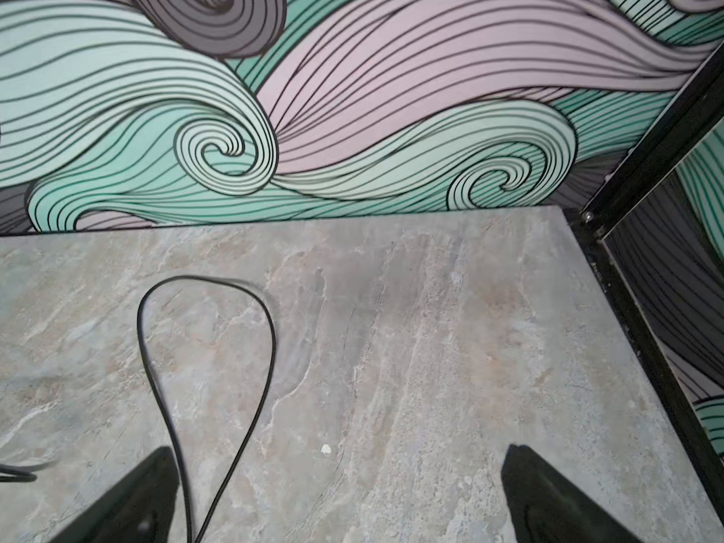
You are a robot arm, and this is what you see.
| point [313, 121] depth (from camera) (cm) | 35.0 |
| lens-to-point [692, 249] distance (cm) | 37.6 |
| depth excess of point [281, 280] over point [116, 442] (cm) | 9.6 |
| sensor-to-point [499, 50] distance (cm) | 31.2 |
